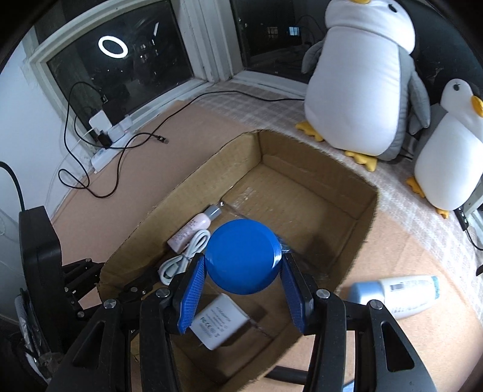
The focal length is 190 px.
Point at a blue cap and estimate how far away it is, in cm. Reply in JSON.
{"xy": [244, 252], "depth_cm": 11.1}
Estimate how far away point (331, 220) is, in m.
0.20
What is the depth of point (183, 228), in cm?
20.3
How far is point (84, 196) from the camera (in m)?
0.31
